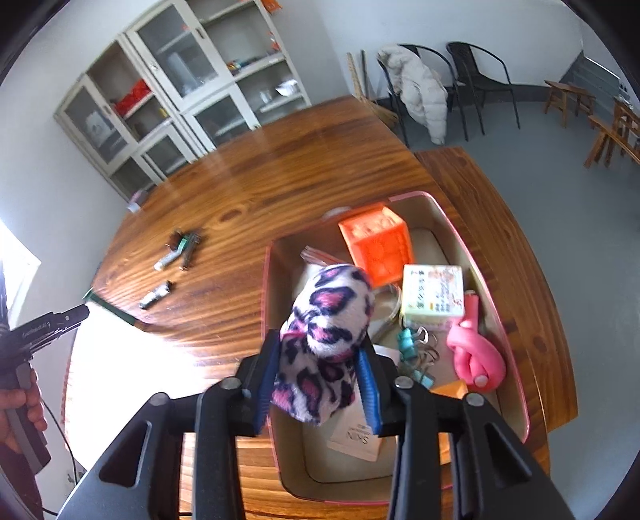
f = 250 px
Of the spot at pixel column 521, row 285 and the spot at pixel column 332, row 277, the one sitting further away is the spot at pixel column 521, row 285.
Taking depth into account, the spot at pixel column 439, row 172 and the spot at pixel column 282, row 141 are 53.7 cm apart.
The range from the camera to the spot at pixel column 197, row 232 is 43.6 cm.
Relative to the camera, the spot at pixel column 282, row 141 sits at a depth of 53.6 cm.
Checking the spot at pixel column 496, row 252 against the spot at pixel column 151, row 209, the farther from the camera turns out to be the spot at pixel column 151, row 209.
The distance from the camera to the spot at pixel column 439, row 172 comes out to 71.6 cm.
